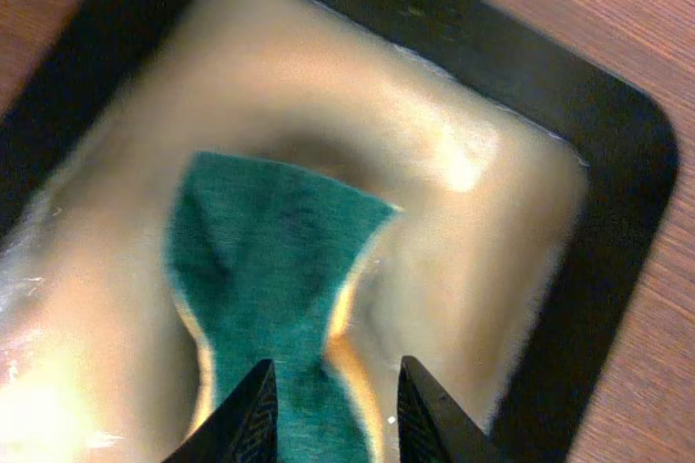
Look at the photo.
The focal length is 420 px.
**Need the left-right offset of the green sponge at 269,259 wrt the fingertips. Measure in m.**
0.020 metres left

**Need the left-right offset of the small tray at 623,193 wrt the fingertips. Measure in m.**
0.103 metres right

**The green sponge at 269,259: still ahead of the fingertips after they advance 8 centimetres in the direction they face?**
no

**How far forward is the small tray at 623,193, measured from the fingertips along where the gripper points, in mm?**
71 millimetres

